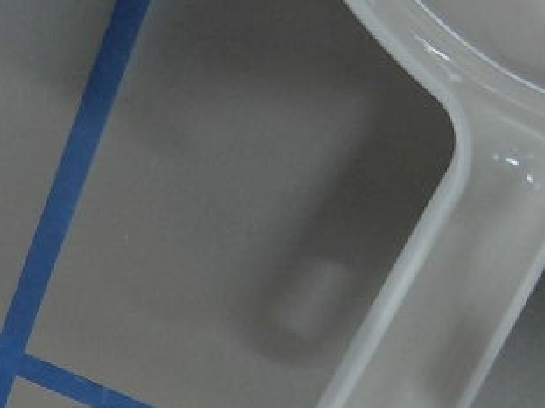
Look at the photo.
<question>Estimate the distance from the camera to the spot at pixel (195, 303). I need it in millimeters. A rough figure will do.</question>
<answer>roughly 278 mm</answer>
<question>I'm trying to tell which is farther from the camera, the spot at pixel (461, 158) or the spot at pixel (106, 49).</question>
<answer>the spot at pixel (106, 49)</answer>
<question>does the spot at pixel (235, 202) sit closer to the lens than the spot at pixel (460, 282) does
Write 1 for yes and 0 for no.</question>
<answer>0</answer>
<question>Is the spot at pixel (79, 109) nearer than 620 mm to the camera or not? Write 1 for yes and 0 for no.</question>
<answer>1</answer>
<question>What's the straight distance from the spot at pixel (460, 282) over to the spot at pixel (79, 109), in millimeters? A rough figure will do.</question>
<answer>roughly 138 mm</answer>
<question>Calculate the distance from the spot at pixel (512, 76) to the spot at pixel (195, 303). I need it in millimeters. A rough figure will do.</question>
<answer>roughly 126 mm</answer>
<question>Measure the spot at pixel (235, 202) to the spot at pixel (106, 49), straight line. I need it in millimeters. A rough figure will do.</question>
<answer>roughly 63 mm</answer>
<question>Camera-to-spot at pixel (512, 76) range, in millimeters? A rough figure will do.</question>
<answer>roughly 243 mm</answer>
